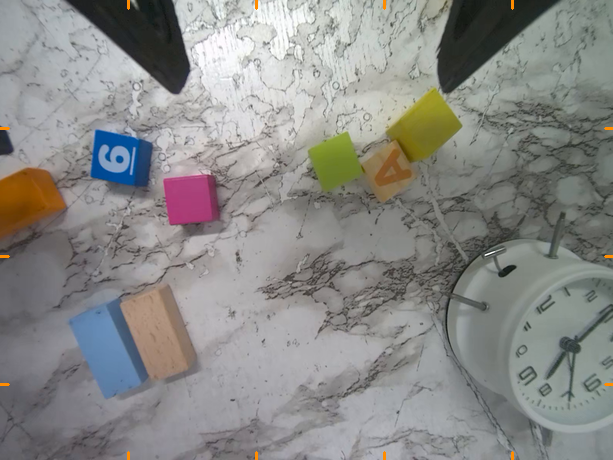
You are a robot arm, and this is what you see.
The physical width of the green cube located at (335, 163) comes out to 0.031 meters.
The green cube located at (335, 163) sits 0.177 meters from the camera.
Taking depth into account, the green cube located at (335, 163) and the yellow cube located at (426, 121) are 0.063 meters apart.
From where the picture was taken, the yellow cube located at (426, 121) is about 0.163 meters away.
